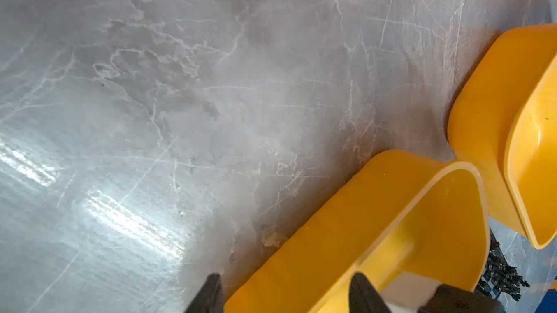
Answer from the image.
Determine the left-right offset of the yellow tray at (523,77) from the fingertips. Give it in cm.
20.3 to the right
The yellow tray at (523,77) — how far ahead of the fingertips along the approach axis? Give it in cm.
16.4
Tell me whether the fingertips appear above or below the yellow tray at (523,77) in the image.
below
